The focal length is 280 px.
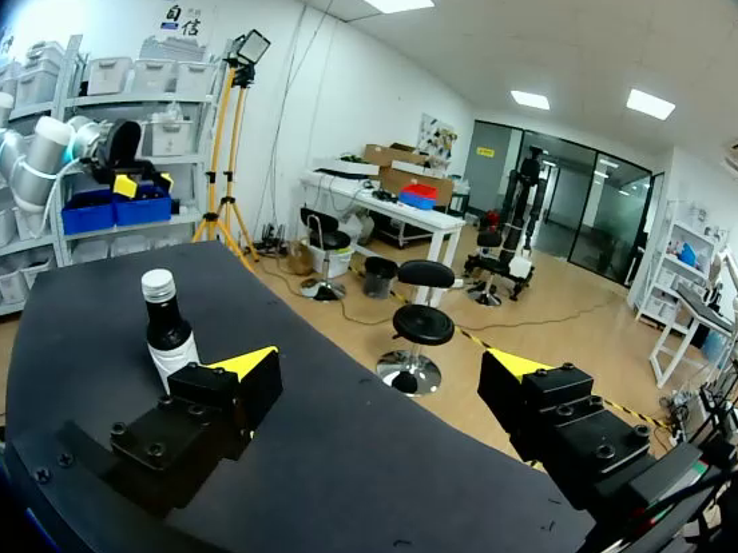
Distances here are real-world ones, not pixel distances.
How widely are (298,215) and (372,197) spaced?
1069 mm

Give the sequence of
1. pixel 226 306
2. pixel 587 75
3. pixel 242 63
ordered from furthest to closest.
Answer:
pixel 587 75, pixel 242 63, pixel 226 306

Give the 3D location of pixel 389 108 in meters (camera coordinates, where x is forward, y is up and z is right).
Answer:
(2.986, 2.031, 0.231)

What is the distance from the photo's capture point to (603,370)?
59.60 inches

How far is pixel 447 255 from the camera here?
7.000 feet

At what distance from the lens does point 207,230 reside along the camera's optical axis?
1.866 m

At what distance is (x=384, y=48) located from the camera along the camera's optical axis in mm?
2492

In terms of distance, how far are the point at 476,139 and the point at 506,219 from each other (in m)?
2.791

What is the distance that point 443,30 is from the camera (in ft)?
6.166

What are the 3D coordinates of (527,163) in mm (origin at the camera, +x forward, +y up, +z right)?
(2244, 1074, 1518)

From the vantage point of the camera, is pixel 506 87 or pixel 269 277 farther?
pixel 506 87

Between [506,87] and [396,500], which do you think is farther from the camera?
[506,87]

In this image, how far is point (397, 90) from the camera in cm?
292.4

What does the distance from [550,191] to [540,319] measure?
2940 millimetres

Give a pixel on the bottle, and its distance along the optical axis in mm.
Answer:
(166, 326), 256 mm

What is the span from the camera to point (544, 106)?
2.912m

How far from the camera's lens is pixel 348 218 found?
2900 mm

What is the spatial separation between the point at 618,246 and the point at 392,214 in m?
4.159
